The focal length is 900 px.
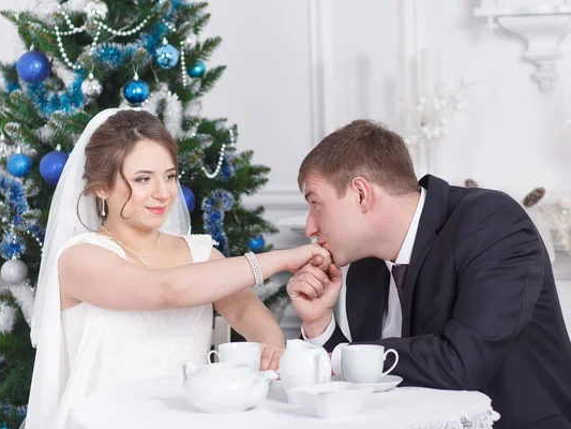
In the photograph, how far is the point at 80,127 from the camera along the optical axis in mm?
3172

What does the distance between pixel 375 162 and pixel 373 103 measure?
1.91 meters

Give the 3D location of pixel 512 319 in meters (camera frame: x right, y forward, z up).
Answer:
(0.54, 2.11, -0.25)

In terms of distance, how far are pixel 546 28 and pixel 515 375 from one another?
2.07 metres

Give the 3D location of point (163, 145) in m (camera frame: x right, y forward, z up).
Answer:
(-0.37, 2.70, 0.21)

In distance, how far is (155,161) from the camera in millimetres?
2653

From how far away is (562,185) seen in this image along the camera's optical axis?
392cm

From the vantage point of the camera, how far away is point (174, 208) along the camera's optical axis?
3.01 metres

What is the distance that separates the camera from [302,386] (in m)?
1.83

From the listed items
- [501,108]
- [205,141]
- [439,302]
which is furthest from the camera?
[501,108]

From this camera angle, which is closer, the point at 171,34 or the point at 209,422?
the point at 209,422

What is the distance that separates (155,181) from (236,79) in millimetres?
1996

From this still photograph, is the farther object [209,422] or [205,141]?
[205,141]

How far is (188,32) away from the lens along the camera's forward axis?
134 inches

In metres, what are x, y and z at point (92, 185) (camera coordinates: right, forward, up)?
(-0.57, 2.66, 0.09)

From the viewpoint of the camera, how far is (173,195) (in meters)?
2.69

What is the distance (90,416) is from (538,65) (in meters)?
2.76

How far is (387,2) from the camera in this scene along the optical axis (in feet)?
13.8

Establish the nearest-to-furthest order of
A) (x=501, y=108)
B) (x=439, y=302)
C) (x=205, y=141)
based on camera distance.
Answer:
(x=439, y=302) < (x=205, y=141) < (x=501, y=108)

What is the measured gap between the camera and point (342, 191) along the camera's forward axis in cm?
237

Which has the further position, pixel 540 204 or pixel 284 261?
pixel 540 204

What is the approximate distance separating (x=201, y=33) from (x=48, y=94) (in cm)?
136

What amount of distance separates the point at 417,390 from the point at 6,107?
210 cm
